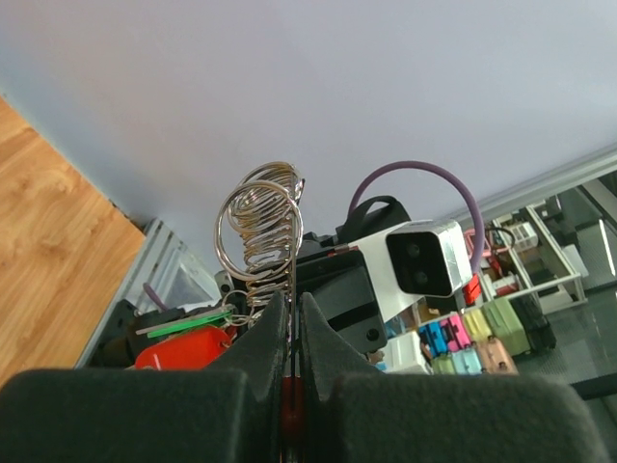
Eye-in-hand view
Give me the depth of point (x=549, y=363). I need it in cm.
385
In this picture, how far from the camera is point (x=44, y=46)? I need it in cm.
63
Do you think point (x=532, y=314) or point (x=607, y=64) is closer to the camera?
point (x=607, y=64)
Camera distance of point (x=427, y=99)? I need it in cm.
68
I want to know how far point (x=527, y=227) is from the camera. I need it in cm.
437
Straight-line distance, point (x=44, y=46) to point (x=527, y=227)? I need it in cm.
461
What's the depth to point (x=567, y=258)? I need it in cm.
415
